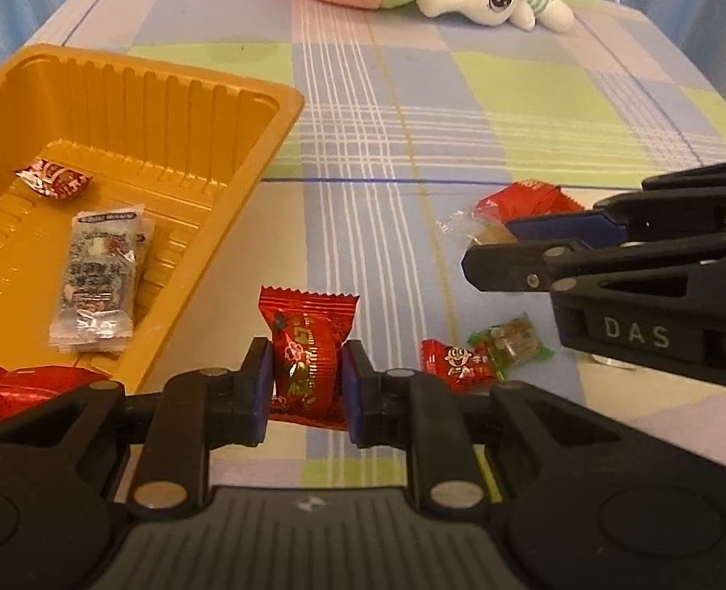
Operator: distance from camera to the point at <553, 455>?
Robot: approx. 7.3 cm
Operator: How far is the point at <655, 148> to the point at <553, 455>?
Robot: approx. 42.7 cm
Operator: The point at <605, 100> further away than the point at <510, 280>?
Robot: yes
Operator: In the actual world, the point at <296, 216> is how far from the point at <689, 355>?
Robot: approx. 23.8 cm
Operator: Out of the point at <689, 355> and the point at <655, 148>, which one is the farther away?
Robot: the point at <655, 148>
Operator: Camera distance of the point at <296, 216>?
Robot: approx. 29.9 cm
